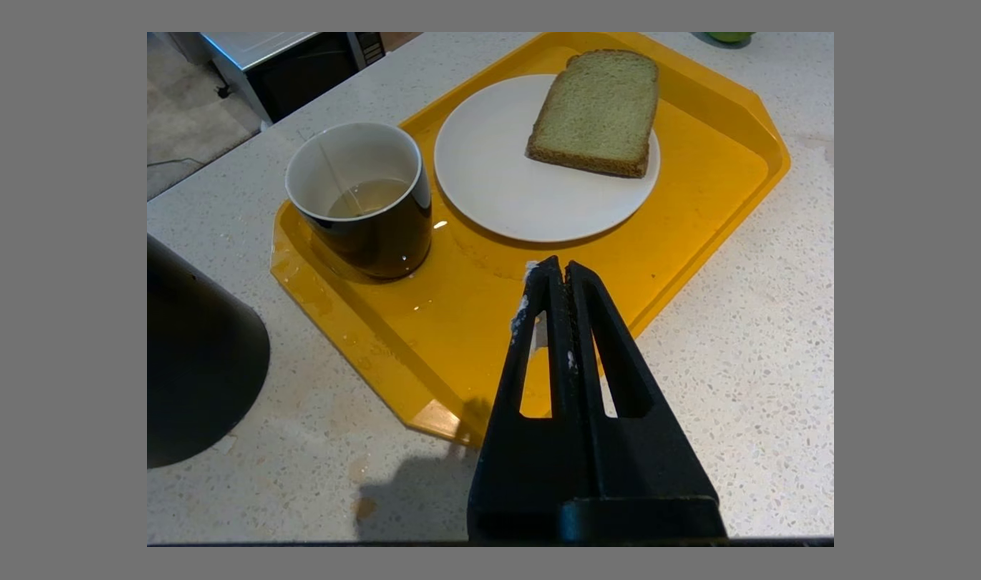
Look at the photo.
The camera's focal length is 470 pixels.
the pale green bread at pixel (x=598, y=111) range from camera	41.7 cm
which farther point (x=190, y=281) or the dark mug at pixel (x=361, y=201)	the dark mug at pixel (x=361, y=201)
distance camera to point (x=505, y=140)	43.8 cm
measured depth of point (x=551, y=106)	42.9 cm
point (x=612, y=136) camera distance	40.4 cm
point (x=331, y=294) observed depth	34.9 cm
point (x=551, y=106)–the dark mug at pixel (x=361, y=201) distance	19.5 cm
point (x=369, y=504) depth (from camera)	30.2 cm
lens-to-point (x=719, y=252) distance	37.7 cm
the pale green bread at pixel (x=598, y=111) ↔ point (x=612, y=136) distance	3.1 cm
